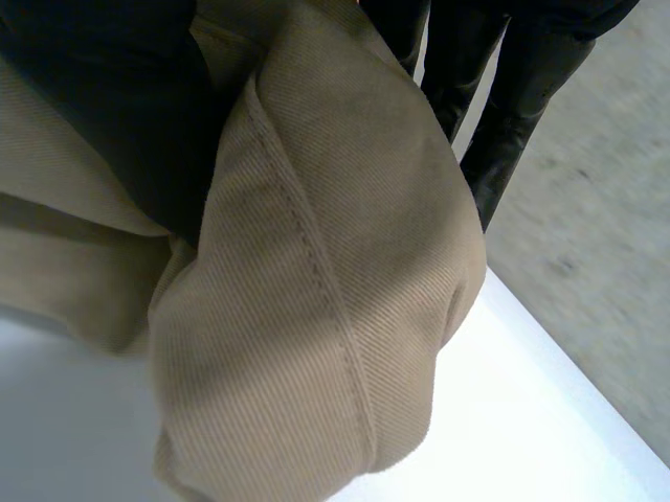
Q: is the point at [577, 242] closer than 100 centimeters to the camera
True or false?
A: True.
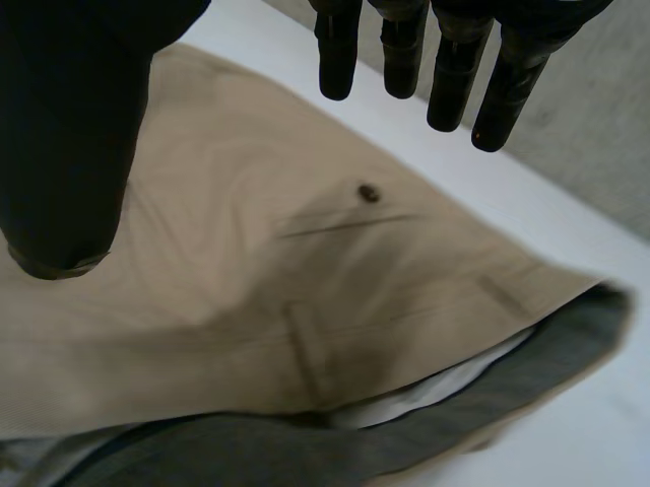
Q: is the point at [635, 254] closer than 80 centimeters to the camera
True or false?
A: True.
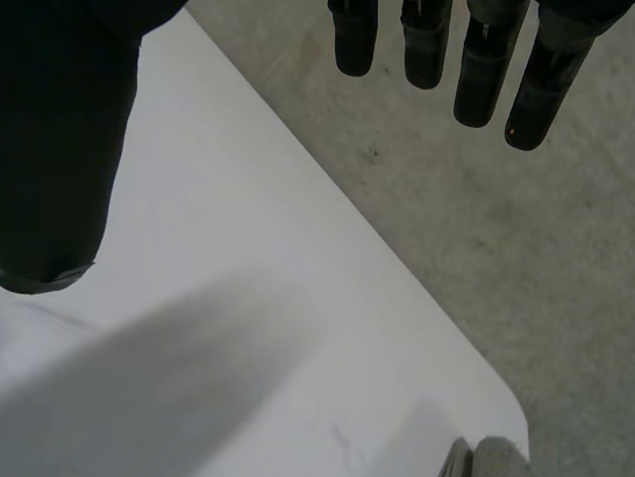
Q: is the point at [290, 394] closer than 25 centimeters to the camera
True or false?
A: False.
